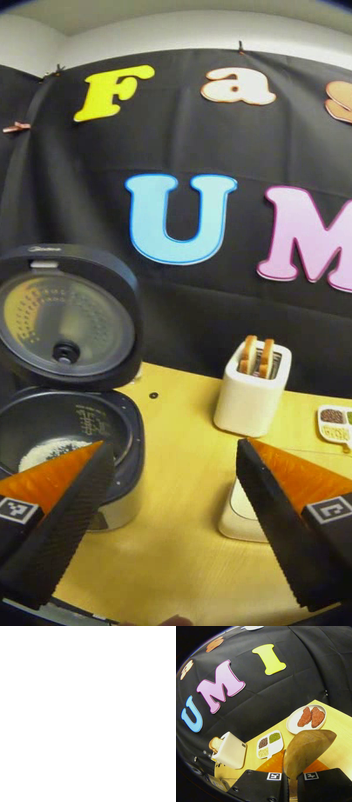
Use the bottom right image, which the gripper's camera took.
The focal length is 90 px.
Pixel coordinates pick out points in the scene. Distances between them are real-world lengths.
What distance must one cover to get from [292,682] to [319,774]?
64.8cm

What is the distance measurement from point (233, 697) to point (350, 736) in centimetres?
68.9

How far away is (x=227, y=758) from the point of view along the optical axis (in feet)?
1.126

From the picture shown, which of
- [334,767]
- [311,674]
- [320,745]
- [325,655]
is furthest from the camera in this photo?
[311,674]

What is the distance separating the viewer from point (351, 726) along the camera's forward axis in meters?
0.169

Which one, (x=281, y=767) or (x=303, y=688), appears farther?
(x=303, y=688)

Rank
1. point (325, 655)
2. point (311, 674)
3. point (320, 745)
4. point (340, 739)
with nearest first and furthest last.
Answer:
1. point (320, 745)
2. point (340, 739)
3. point (325, 655)
4. point (311, 674)

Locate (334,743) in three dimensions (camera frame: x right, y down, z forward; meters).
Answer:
(0.221, 0.114, 0.184)

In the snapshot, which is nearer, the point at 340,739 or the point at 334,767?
the point at 334,767

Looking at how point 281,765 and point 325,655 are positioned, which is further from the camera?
point 325,655

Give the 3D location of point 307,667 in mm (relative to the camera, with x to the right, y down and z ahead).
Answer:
(324, -446, 530)

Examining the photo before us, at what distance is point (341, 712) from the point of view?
9.80 inches

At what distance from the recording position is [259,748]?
1.354 ft

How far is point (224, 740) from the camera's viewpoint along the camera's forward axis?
1.363 feet

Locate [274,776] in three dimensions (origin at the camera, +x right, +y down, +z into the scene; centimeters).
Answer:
(0.3, 7.1, 6.2)

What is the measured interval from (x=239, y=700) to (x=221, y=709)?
171mm

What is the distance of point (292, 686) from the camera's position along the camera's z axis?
584 mm

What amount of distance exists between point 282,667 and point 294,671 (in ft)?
0.339

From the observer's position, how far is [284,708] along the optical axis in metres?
0.640

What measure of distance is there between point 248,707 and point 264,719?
16.2cm

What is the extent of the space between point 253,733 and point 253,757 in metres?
0.294

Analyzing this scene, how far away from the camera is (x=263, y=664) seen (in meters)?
0.508

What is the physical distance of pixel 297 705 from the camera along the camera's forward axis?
0.642m
